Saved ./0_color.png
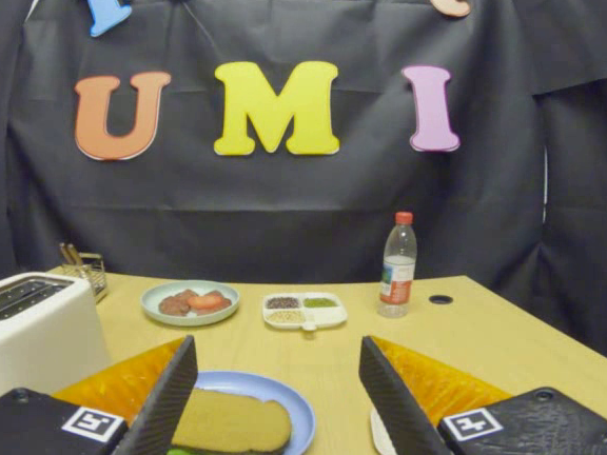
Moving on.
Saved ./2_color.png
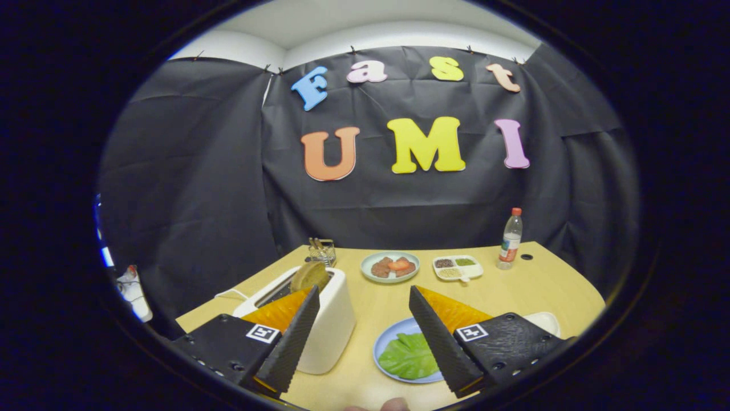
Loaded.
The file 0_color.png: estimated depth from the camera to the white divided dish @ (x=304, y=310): 671 millimetres
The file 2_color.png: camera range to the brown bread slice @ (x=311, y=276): 240 millimetres
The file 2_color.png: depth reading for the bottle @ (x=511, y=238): 450 millimetres
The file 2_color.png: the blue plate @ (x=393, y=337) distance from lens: 281 millimetres
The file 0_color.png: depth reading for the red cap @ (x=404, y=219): 615 millimetres
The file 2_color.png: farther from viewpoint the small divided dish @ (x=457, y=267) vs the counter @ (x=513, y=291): the small divided dish
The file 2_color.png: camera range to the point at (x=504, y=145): 685 millimetres
